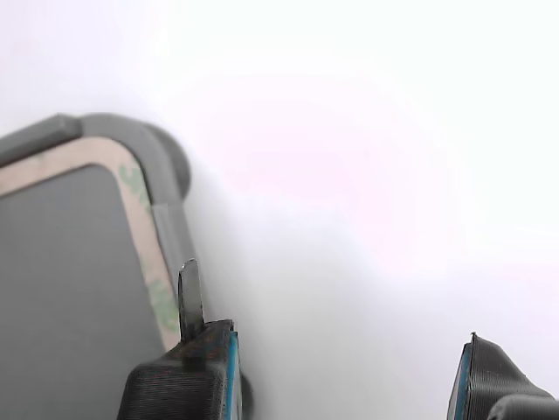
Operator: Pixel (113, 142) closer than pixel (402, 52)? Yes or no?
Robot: Yes.
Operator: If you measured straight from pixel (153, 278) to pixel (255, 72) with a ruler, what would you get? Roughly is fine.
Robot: 11 centimeters.
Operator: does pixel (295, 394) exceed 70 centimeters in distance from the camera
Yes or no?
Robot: No.
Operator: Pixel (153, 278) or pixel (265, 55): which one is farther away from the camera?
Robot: Pixel (265, 55).
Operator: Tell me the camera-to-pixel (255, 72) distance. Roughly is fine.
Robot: 28 centimeters.
